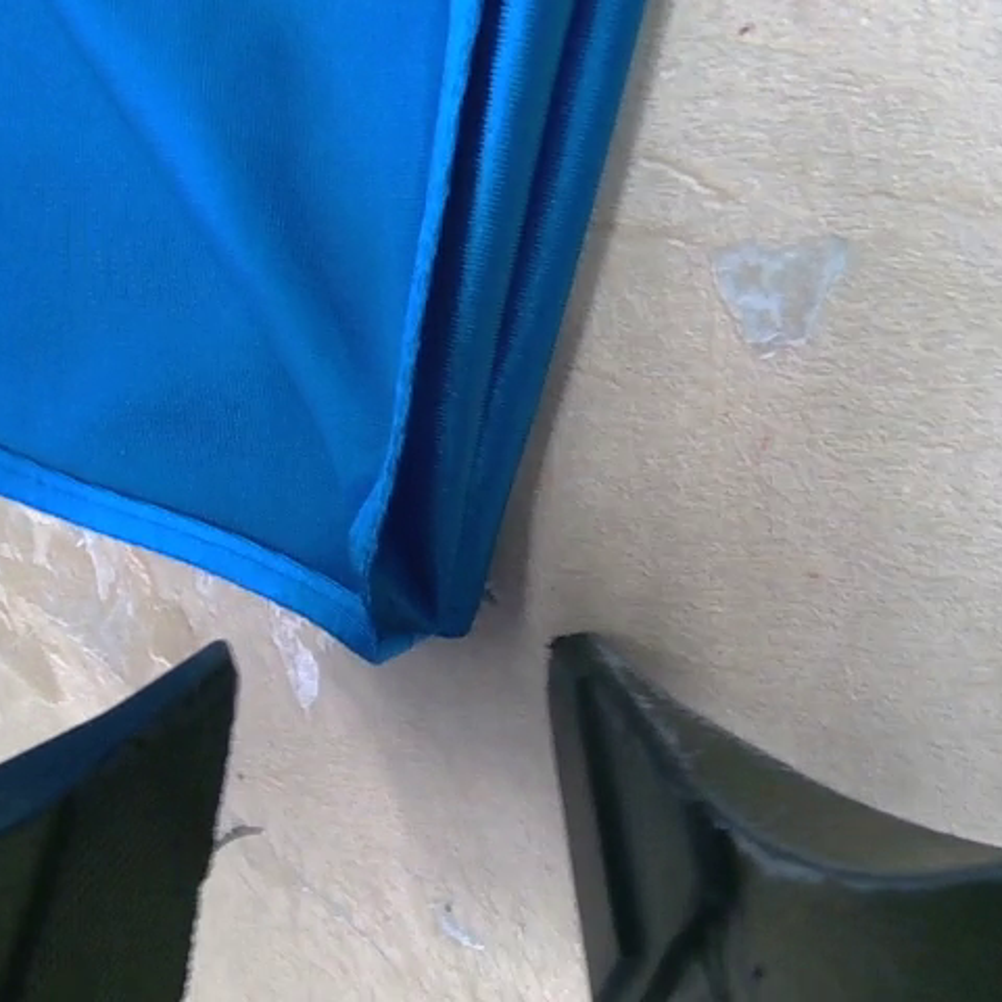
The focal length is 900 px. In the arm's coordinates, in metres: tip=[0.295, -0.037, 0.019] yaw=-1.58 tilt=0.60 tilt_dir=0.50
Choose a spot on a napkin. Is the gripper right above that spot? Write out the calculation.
Napkin: pixel (80, 251)
Where the gripper would land: (411, 658)
Gap right in the picture ≈ -0.063 m
Gap up in the picture ≈ 0.063 m
Picture right, in the arm's axes = (cos(yaw), sin(yaw)) = (cos(-1.58), sin(-1.58)) = (-0.009, -1.000)
Picture up, in the arm's axes = (-sin(yaw), cos(yaw)) = (1.000, -0.009)
Move = gap right × picture right + gap up × picture up = -0.063 × (-0.009, -1.000) + 0.063 × (1.000, -0.009) = (0.064, 0.062) m
New position = tip + move = (0.295, -0.037) + (0.064, 0.062) = (0.359, 0.025) m
Length of the move = √(0.064² + 0.062²) = 0.089 m
Lined up (within 0.02 m)? 0.089 ≥ 0.02, so no
